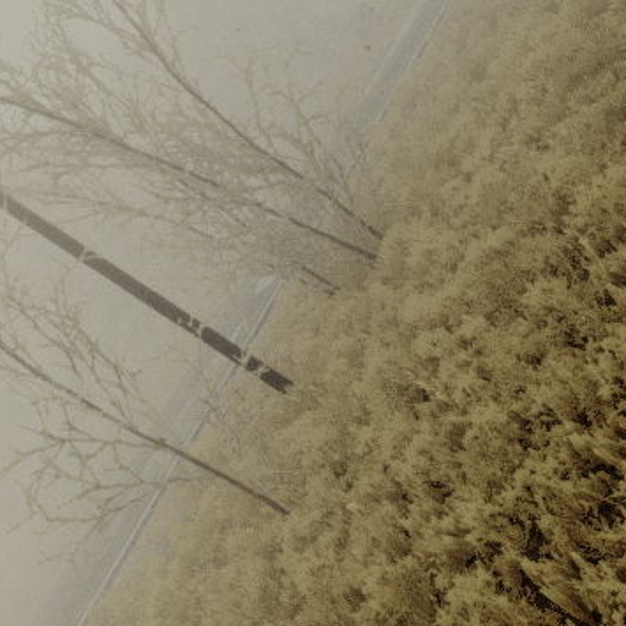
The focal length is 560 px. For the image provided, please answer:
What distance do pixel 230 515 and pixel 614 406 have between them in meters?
7.03

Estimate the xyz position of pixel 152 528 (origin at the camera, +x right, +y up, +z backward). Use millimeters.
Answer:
(-3952, -5136, -14002)

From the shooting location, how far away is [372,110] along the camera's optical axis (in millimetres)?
20497

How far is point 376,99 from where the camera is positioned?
829 inches

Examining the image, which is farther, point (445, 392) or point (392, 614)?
point (445, 392)

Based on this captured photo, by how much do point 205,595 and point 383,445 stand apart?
3.67 m

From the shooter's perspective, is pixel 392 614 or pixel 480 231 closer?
pixel 392 614

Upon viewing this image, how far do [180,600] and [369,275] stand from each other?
21.1 ft

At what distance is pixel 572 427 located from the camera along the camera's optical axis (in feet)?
17.1

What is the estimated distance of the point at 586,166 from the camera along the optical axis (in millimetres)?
6577

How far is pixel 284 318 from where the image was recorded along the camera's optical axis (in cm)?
1448

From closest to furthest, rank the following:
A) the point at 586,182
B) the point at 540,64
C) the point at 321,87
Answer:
the point at 586,182
the point at 540,64
the point at 321,87

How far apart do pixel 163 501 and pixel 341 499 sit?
8682 millimetres

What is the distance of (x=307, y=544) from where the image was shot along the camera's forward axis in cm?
769

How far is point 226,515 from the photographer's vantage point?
10.4 m

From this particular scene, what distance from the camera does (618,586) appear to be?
3.85 m

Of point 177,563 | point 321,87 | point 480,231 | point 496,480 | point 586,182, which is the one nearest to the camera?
point 496,480

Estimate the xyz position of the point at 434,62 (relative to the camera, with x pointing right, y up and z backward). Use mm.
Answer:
(3475, 7294, -16032)

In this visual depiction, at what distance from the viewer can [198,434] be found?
15.5m

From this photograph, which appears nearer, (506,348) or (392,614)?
(392,614)

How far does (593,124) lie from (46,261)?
1206 inches

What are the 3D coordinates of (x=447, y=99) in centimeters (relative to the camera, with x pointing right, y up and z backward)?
(297, 484, -1258)

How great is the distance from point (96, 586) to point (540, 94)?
1515 cm
